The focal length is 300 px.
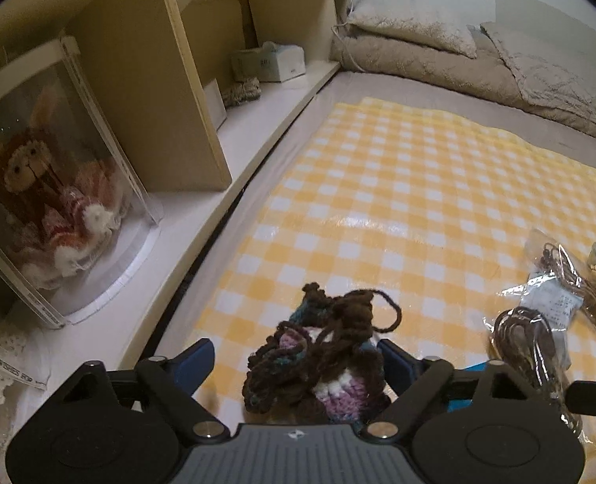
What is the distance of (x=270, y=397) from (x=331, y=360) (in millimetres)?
36

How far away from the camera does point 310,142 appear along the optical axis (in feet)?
1.34

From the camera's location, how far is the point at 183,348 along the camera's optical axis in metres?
0.20

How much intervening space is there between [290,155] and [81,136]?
0.26 m

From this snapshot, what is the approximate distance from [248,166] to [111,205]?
0.539 ft

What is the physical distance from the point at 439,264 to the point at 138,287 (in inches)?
10.47

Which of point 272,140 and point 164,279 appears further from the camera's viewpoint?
point 272,140

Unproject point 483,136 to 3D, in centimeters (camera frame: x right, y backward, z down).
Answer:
(33.9, -44.3, -20.4)

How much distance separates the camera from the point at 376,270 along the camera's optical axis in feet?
0.79

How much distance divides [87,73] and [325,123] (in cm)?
35.8

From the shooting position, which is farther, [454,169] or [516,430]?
[454,169]

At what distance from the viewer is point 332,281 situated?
23.6cm

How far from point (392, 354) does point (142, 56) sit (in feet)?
0.97

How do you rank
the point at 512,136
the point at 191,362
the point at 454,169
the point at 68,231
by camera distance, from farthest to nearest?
the point at 512,136 > the point at 454,169 > the point at 68,231 > the point at 191,362

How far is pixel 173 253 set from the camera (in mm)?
249

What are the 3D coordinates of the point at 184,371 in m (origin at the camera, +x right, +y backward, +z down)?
(-0.047, -0.106, 0.052)

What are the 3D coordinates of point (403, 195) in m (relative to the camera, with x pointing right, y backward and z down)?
(0.118, -0.316, -0.054)

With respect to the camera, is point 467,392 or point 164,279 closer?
point 467,392

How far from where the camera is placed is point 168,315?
0.24 metres

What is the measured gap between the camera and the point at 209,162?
28.2 centimetres

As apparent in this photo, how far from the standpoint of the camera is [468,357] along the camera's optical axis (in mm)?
180

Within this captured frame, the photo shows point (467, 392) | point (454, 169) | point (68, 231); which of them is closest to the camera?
point (467, 392)

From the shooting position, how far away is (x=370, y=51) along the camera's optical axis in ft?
2.23
